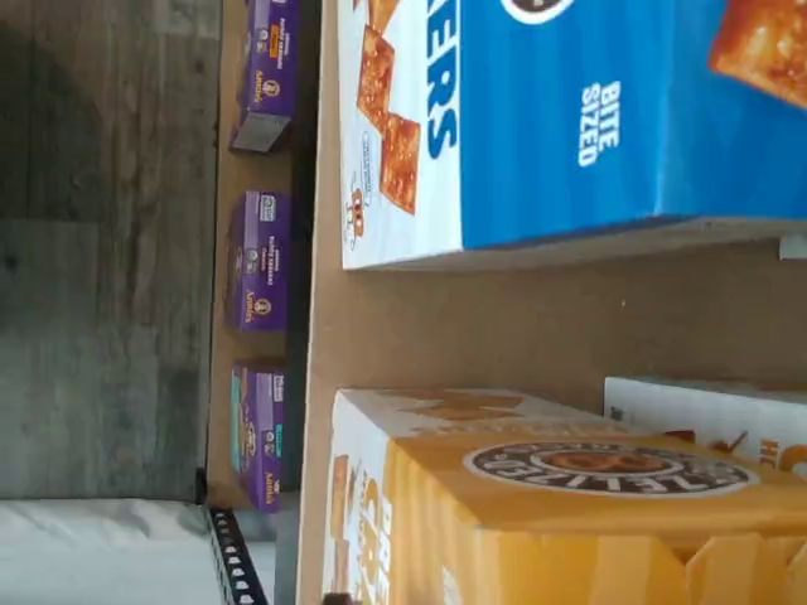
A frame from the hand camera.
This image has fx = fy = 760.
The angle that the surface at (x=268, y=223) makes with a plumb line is 88°.
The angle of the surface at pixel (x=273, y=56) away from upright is 88°.
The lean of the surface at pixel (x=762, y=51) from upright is 77°.
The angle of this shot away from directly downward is 17°.
